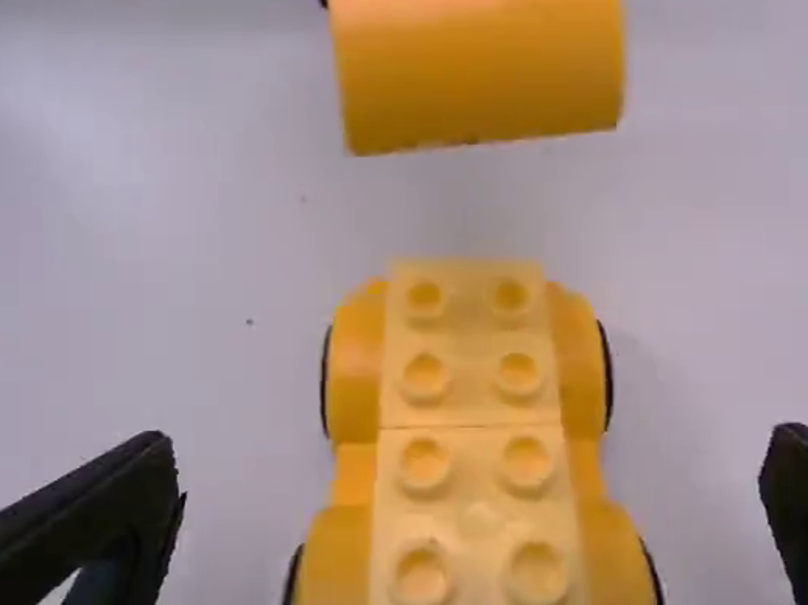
How far forward, along the gripper's axis, is the yellow lego car @ (469,370) from the tips of the jaws (m)? Roughly is fine. Number only. -> 0.02
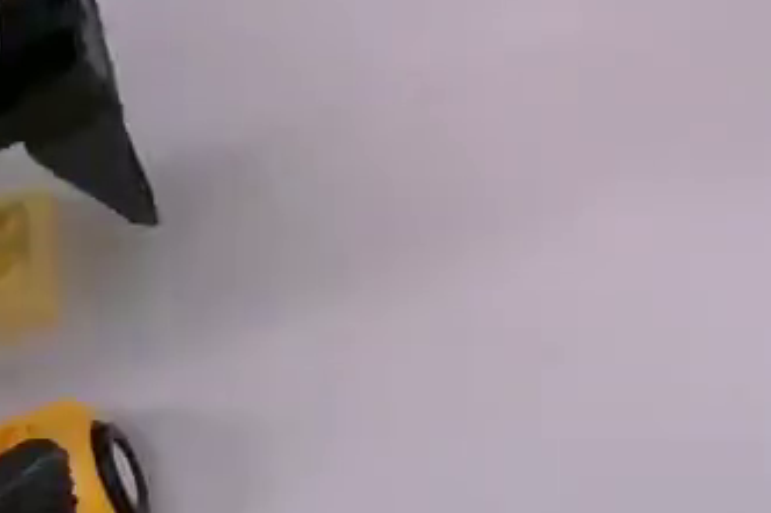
How far forward, along the gripper's axis, is the dark-edged wheel @ (119,467) from the tips of the jaws (m)? Roughly is fine. Number only. -> 0.09
